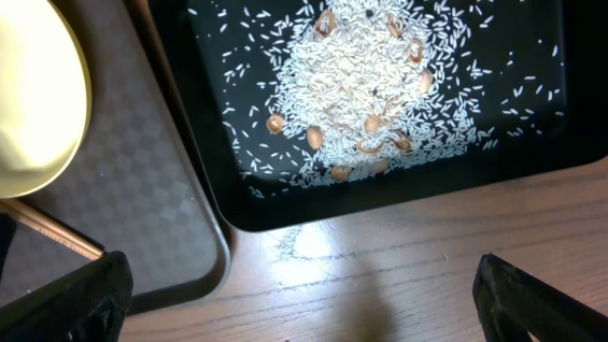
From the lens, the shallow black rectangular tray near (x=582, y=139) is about 24.0 centimetres away.
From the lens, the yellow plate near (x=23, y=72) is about 26.8 centimetres away.
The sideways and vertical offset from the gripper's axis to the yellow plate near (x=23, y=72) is 21.4 centimetres left and 2.0 centimetres up.
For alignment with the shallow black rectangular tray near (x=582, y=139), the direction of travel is right.
